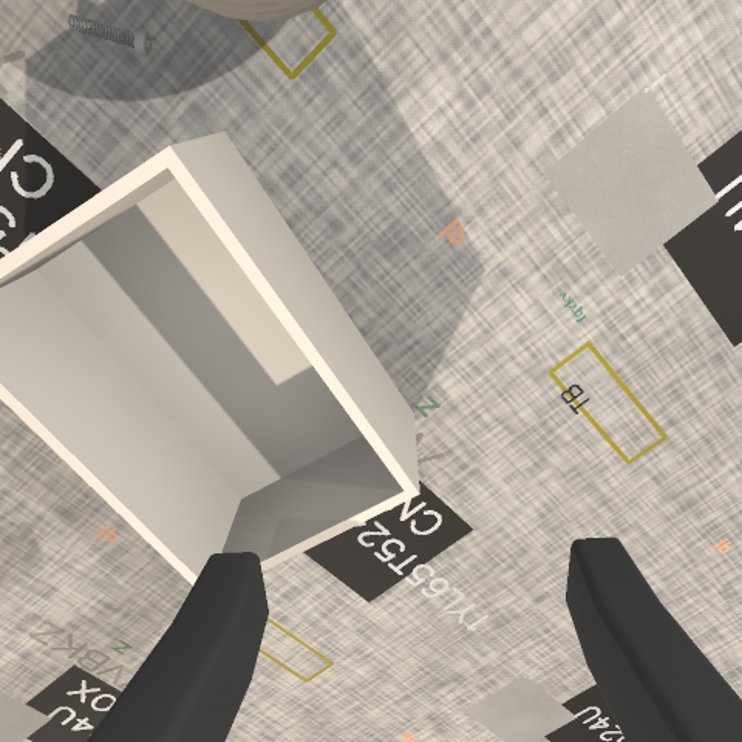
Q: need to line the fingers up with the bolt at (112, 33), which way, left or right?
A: Left.
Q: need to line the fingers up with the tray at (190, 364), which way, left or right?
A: Left.
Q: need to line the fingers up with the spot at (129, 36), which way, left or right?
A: Left.
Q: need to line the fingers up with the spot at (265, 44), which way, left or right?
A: Left.
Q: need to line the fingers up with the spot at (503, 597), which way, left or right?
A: Right.
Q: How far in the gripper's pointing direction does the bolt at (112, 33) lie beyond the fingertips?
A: 99 mm.
